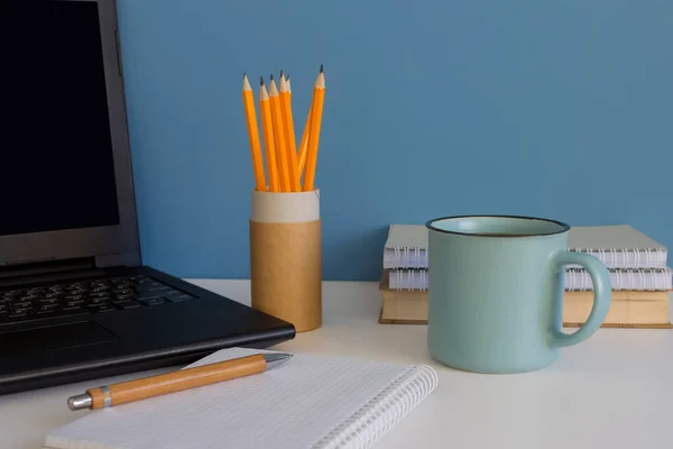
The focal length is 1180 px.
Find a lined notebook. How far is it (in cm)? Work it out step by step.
Position in the image: (579, 240)
Edges: (386, 245), (666, 249)
Apparent span = sqrt((666 - 386)**2 + (249 - 245)**2) = 280 px
Physical span ~ 20.2 cm
Distance = focal length * physical span / apparent span = 1180 * 20.2 / 280 = 85.1 cm
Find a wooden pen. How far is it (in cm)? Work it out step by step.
Position in the image: (175, 382)
Edges: (67, 404), (289, 357)
Apparent span = sqrt((289 - 67)**2 + (404 - 357)**2) = 227 px
Physical span ~ 12.9 cm
Distance = focal length * physical span / apparent span = 1180 * 12.9 / 227 = 67.1 cm
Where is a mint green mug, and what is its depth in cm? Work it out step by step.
Position in the image: (503, 292)
Edges: (429, 287), (610, 296)
Apparent span = sqrt((610 - 429)**2 + (296 - 287)**2) = 181 px
Physical span ~ 11.3 cm
Distance = focal length * physical span / apparent span = 1180 * 11.3 / 181 = 73.7 cm
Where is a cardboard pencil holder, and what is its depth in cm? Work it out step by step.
Position in the image: (286, 257)
Edges: (280, 193), (297, 331)
Apparent span = sqrt((297 - 280)**2 + (331 - 193)**2) = 139 px
Physical span ~ 9.8 cm
Distance = focal length * physical span / apparent span = 1180 * 9.8 / 139 = 83.2 cm
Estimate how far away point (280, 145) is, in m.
0.820
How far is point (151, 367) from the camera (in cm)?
73.1
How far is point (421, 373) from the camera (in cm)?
69.7
